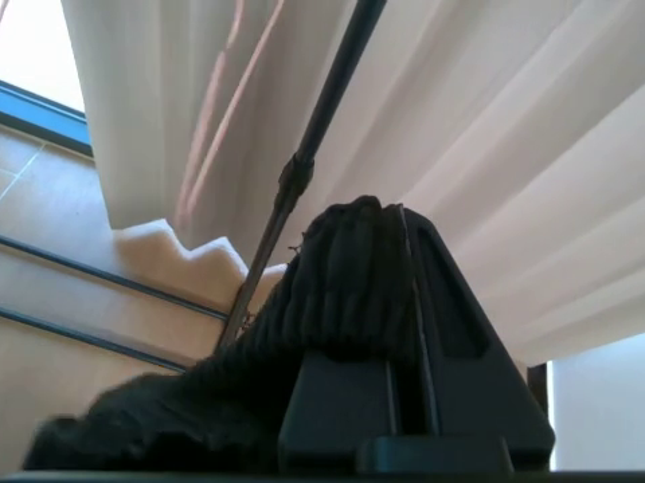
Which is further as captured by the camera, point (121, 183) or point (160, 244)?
point (160, 244)

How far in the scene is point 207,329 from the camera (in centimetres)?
122.9

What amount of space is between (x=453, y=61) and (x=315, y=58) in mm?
204

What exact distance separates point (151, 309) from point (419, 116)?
2.898 ft

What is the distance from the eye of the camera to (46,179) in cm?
128.0

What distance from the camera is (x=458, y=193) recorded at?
2.826 ft

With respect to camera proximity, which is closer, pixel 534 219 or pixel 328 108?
pixel 328 108

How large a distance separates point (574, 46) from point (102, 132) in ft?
2.78

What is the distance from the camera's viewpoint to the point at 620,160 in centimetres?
65.6

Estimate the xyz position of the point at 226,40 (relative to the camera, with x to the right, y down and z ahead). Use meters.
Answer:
(-0.148, -0.312, 0.687)

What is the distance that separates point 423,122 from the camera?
727 millimetres

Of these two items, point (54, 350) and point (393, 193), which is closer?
point (393, 193)

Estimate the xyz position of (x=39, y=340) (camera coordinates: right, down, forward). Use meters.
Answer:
(-0.682, 0.239, 1.099)

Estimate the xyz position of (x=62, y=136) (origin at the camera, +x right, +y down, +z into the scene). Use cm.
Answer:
(-74.2, -30.2, 129.7)

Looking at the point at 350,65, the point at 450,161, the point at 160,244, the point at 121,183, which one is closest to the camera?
the point at 350,65

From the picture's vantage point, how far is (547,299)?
3.534ft

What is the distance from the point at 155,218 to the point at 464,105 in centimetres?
92.1

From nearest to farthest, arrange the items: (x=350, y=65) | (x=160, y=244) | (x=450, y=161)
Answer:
(x=350, y=65), (x=450, y=161), (x=160, y=244)

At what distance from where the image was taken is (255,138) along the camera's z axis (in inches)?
35.82

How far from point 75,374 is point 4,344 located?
0.17 meters

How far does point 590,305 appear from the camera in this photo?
1049mm

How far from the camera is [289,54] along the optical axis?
699 mm

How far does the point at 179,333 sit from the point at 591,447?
115.8 cm
